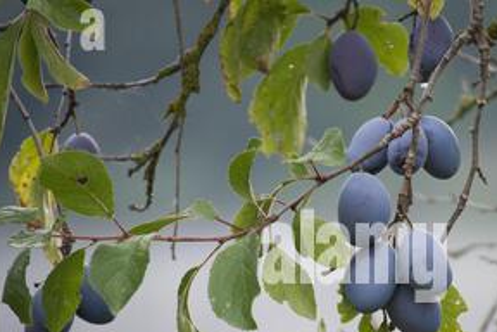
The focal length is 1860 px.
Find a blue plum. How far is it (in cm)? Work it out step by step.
Position in the image: (363, 206)
Opposite edges: (361, 244), (364, 173)
Apparent size = √((364 − 361)² + (244 − 173)²) = 71 px
Physical size ≈ 3.7 cm
Depth = focal length × physical size / apparent size = 1860 × 3.7 / 71 = 96.9 cm
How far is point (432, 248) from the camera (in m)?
0.960
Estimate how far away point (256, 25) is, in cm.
108.6
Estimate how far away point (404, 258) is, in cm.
96.4
